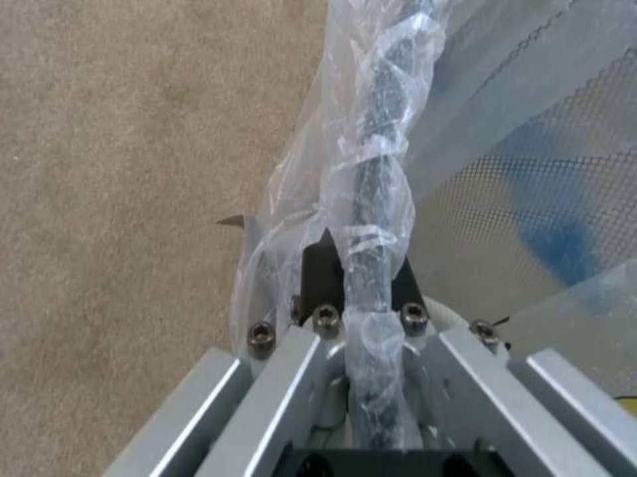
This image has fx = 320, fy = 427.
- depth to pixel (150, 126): 41.4 cm
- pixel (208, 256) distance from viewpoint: 38.7 cm
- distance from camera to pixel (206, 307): 37.0 cm
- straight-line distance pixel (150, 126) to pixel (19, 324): 21.5 cm
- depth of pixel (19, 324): 32.0 cm
